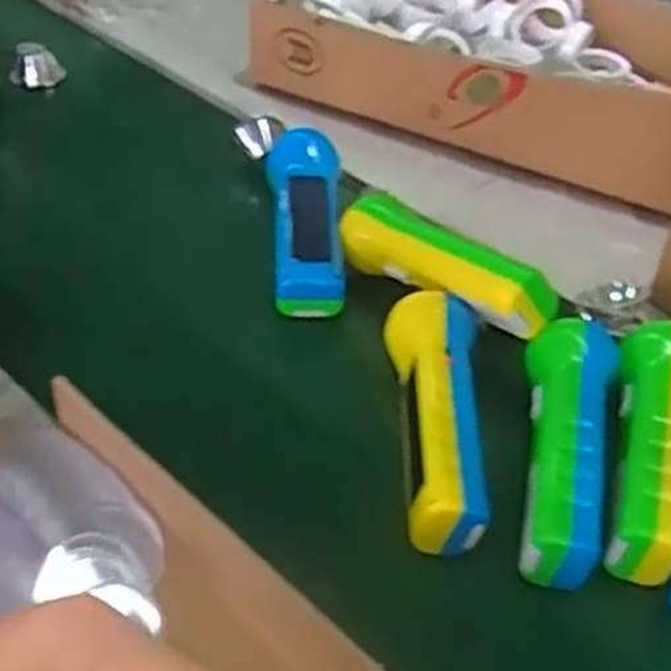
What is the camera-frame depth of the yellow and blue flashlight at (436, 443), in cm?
49.1
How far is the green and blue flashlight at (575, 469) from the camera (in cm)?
48.4
